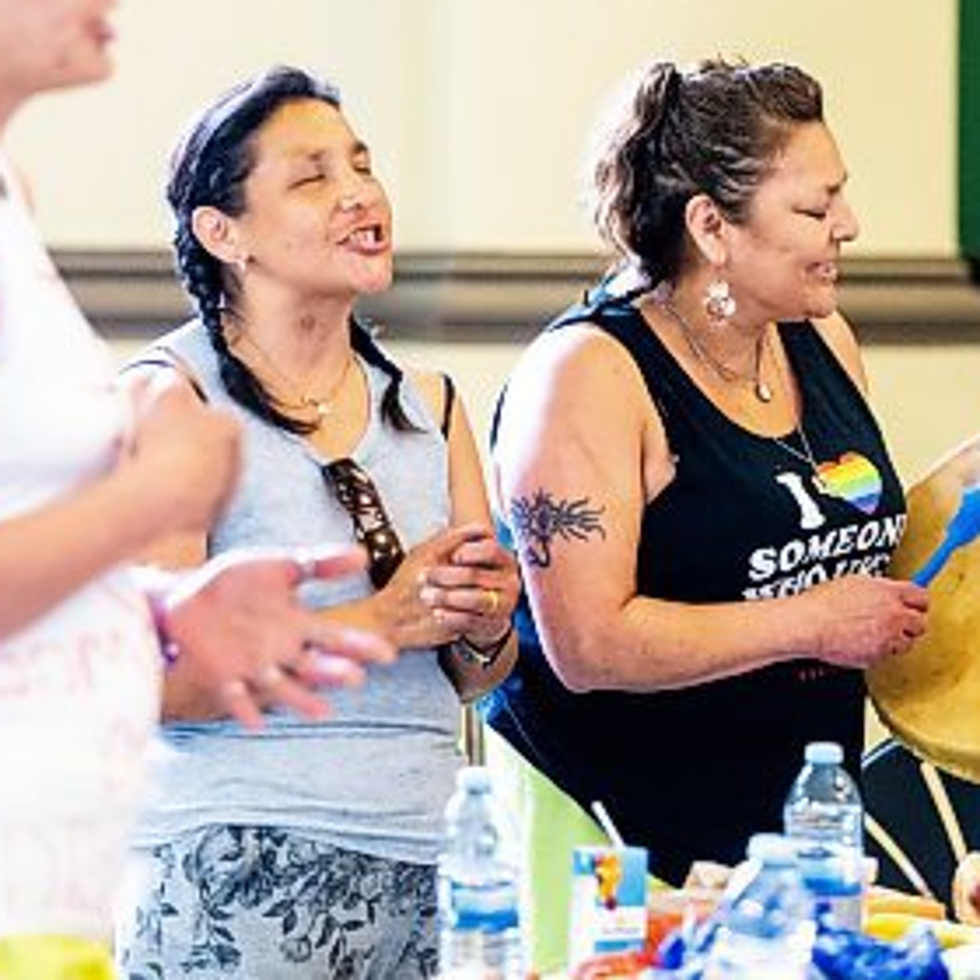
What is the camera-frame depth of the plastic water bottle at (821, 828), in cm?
527.7
